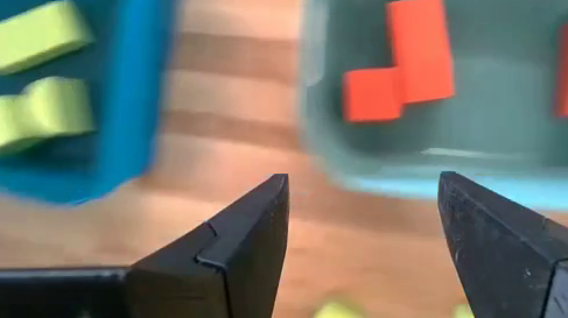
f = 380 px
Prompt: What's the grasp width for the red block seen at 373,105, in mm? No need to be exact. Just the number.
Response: 31

